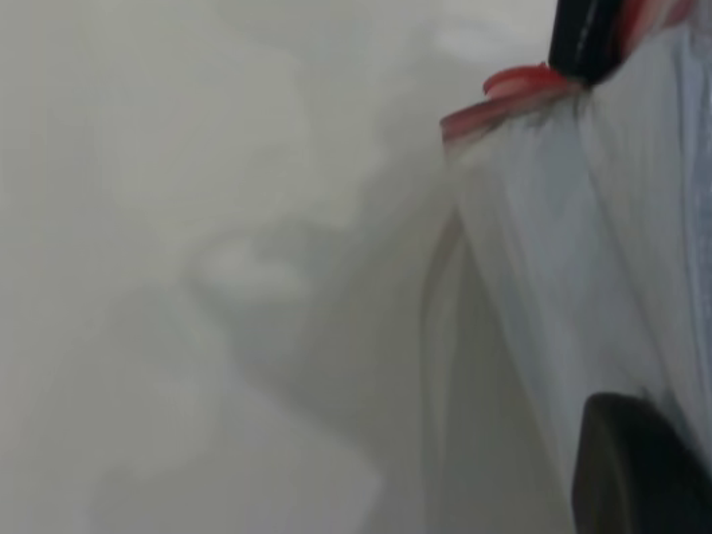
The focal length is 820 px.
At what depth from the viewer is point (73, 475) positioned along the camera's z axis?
0.270m

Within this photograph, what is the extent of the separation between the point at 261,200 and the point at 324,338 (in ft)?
0.247

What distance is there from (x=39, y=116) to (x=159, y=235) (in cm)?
9.3

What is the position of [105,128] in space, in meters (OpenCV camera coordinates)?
(-0.113, -0.063, 0.372)

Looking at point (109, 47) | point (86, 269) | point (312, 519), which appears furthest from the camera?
point (109, 47)

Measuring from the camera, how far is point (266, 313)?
31.5cm

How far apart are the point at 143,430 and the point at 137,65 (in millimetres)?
198

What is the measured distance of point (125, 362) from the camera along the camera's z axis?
0.976 feet

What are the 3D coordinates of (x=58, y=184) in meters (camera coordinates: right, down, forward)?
(-0.126, -0.035, 0.349)

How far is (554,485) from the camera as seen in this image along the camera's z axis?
0.918ft

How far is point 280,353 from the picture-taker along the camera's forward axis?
0.304m

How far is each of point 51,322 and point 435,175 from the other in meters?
0.173

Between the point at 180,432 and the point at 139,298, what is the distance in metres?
0.061

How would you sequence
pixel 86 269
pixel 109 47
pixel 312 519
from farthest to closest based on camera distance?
pixel 109 47 > pixel 86 269 > pixel 312 519

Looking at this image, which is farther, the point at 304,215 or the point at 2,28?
the point at 2,28

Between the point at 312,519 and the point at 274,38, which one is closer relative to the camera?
the point at 312,519

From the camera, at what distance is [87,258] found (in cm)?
32.6

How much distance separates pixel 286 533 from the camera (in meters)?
0.263

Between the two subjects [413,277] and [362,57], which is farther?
[362,57]

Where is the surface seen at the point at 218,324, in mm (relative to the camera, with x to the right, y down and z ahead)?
(-52, 22, 311)

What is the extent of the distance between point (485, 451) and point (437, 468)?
19 mm

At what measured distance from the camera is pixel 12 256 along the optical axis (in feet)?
1.061

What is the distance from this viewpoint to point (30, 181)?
349 millimetres
